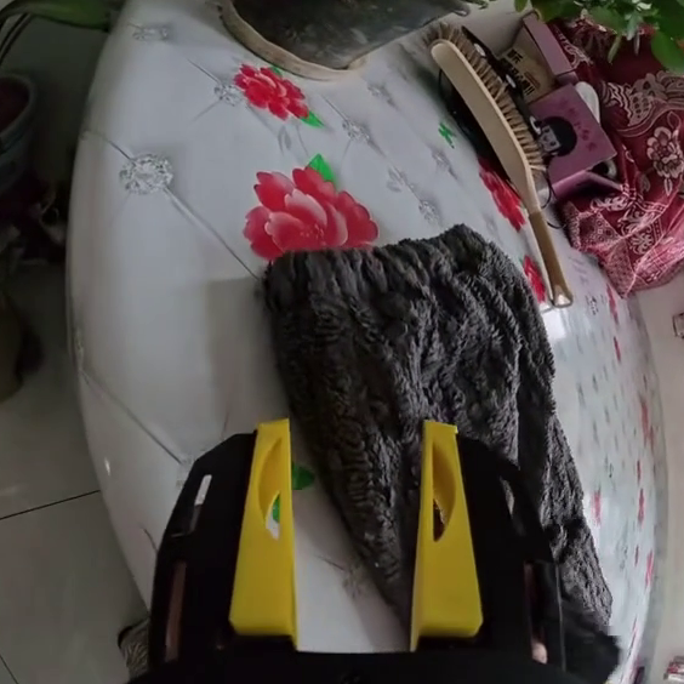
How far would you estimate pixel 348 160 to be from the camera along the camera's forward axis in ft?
1.001

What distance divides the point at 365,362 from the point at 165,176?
17.1 cm

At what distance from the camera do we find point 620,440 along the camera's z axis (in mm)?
712

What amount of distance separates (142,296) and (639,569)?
1606 mm

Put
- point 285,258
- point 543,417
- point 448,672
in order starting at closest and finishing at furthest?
point 448,672, point 285,258, point 543,417

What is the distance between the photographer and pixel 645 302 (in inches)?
53.71

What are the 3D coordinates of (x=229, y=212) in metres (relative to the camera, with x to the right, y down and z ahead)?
(-0.071, -0.085, 0.211)

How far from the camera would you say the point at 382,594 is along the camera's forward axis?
18.7cm

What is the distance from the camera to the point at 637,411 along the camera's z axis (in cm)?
93.6

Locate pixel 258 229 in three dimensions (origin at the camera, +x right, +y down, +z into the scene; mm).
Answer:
(-54, -75, 220)

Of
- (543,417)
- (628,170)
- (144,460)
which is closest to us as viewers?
(144,460)

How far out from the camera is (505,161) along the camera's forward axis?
49.4cm

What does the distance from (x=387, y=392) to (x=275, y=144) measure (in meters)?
0.215

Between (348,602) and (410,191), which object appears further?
(410,191)

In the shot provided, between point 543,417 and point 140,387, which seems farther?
point 543,417

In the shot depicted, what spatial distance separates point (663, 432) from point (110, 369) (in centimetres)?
210.4

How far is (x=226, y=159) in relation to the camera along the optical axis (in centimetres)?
22.2

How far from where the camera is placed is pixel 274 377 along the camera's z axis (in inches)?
7.71

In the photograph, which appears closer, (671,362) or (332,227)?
(332,227)

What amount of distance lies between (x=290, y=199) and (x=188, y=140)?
86mm

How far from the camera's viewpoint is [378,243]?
0.294 m

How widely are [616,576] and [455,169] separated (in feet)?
3.415

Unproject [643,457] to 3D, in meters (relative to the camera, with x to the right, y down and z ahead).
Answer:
(1.147, 0.372, 0.923)
